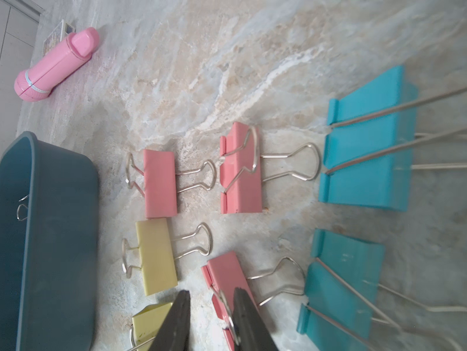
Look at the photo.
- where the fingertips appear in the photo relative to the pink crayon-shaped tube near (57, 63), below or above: Below.
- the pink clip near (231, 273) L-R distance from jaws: Right 0.011 m.
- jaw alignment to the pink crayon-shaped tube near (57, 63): Left 0.228 m, then up 0.109 m.
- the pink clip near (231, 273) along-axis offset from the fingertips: 0.021 m.
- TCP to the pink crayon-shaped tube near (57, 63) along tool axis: 0.268 m.
